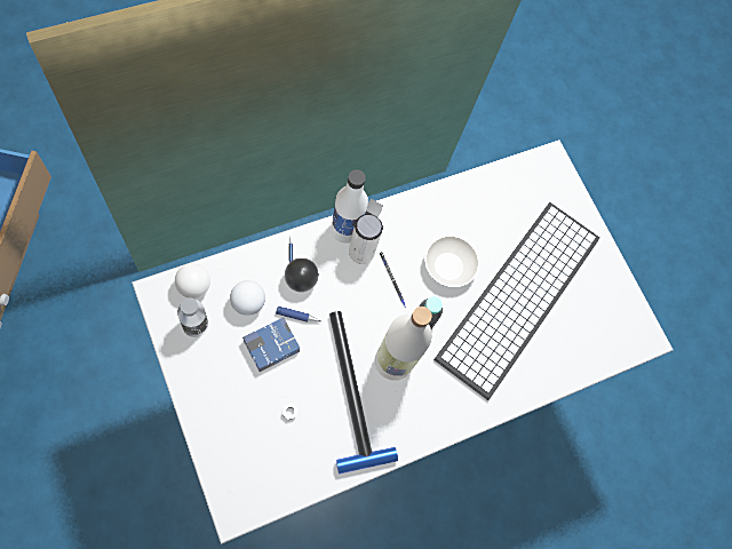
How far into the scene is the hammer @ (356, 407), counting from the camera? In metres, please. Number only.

1.4

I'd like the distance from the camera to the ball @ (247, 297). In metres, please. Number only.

1.4

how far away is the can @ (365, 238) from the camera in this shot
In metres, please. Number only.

1.4

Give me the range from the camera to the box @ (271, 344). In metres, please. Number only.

1.4

